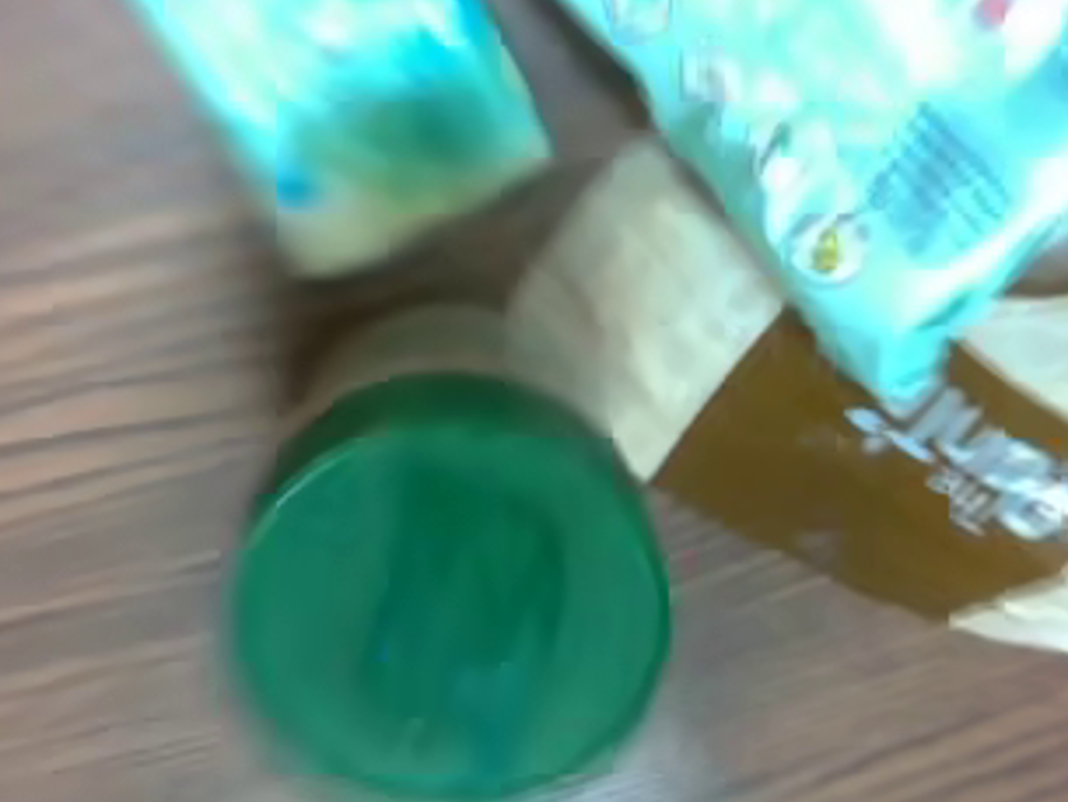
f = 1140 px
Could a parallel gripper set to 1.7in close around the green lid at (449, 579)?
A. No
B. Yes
A
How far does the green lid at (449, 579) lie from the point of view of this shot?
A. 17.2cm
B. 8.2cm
A
